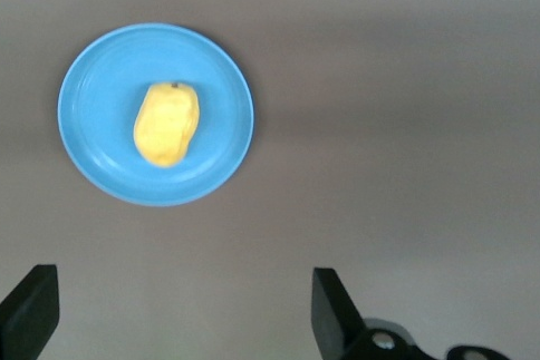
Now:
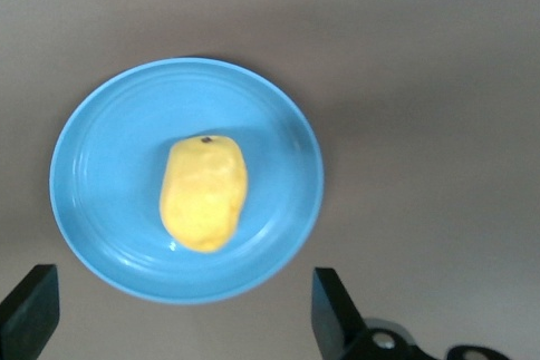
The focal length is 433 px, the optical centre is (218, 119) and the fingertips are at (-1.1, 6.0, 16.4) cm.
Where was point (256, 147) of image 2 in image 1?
[210, 100]
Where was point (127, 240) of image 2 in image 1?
[106, 149]
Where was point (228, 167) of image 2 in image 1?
[186, 107]
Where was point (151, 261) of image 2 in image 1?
[121, 167]
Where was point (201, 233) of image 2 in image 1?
[159, 149]
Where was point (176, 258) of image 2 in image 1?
[139, 167]
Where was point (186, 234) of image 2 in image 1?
[149, 148]
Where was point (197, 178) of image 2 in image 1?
[163, 110]
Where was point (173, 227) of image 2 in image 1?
[140, 142]
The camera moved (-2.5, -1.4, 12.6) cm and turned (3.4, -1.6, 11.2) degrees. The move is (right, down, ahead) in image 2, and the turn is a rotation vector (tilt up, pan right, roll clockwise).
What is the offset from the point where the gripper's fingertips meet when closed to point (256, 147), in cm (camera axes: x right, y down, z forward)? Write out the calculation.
Same point in image 1: (210, 100)
Lens distortion: small
Corrected for the turn = (210, 100) rotated by (-3.4, 1.6, -11.2) degrees = (221, 126)
Parallax in x = 221 - 256 = -35 px
Pixels from centre = 221 - 218 = 3 px
Depth = (focal length × move right - pixels from centre × move ahead) / parallax = (433 × (-2.5) - 3 × 12.6) / (-35) = (-1082.5 - 37.8) / (-35) = -1120.3 / (-35) = 32.0 cm
Right of the camera = (x - centre x) × depth / focal length = (256 - 218) × 32.0 / 433 = 2.8 cm
Down from the camera = (y - centre y) × depth / focal length = (147 - 119) × 32.0 / 433 = 2.1 cm
Offset = (right, down, depth) - fingertips = (2.8, 2.1, 32.0) - (-1.1, 6.0, 16.4) = (3.9, -3.9, 15.6) cm
Between the fingers? no
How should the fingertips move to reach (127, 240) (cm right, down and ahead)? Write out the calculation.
Same point in image 1: (106, 149)
Lens distortion: small
Corrected for the turn = (106, 149) rotated by (-3.4, 1.6, -11.2) degrees = (128, 195)
Parallax in y = 195 - 240 = -45 px
Pixels from centre = 195 - 119 = 76 px
Depth = (focal length × move down - pixels from centre × move ahead) / parallax = (433 × (-1.4) - 76 × 12.6) / (-45) = (-606.2 - 957.6) / (-45) = -1563.8 / (-45) = 34.8 cm
Right of the camera = (x - centre x) × depth / focal length = (127 - 218) × 34.8 / 433 = -7.3 cm
Down from the camera = (y - centre y) × depth / focal length = (240 - 119) × 34.8 / 433 = 9.7 cm
Offset = (right, down, depth) - fingertips = (-7.3, 9.7, 34.8) - (-1.1, 6.0, 16.4) = (-6.2, 3.7, 18.4) cm
Between the fingers? no
